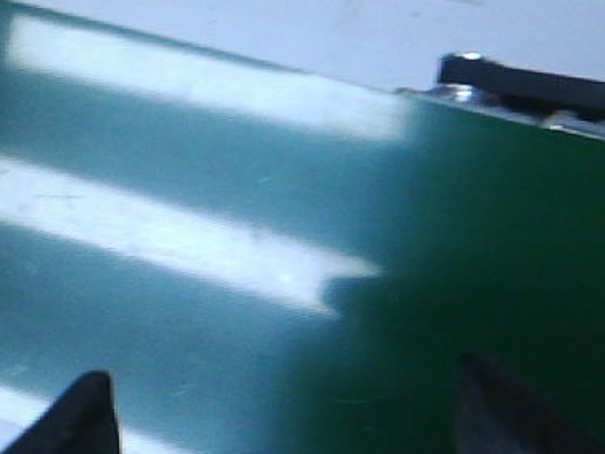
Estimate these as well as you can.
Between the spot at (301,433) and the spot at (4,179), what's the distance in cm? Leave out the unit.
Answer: 13.7
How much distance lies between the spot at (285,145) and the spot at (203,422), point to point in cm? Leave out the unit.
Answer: 9.8
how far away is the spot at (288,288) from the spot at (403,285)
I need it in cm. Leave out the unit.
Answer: 3.8
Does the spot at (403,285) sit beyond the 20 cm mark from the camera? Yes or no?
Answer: yes
